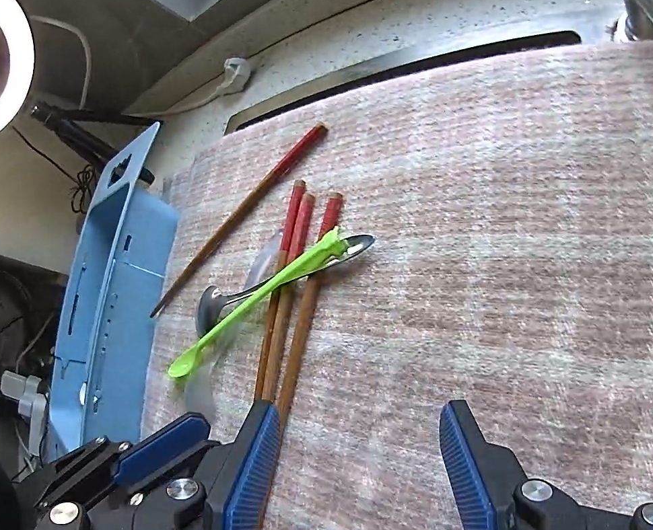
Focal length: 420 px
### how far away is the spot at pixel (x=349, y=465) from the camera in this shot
7.1in

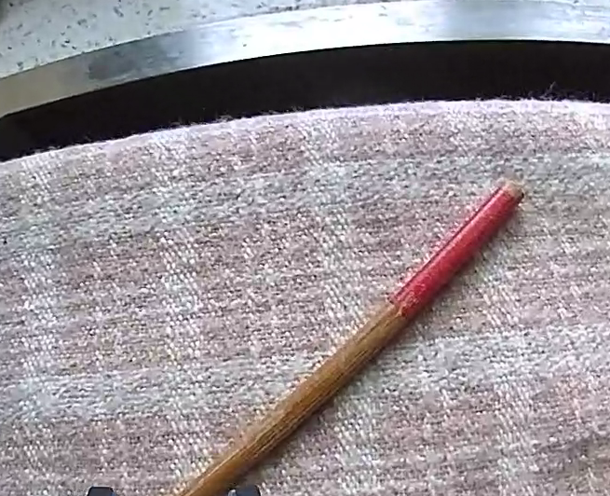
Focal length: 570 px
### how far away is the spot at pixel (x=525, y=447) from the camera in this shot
5.0in

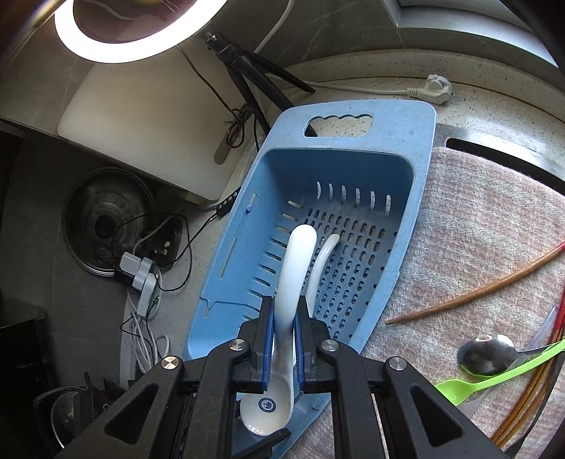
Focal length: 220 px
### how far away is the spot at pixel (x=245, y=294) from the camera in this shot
10.2in

